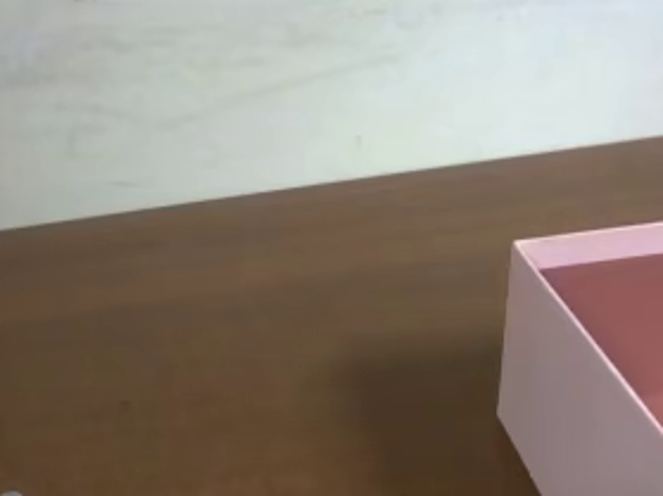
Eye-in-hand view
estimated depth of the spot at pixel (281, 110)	608 millimeters
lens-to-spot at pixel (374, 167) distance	645 millimeters
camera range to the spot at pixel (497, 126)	651 millimeters
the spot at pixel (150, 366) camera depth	421 millimeters
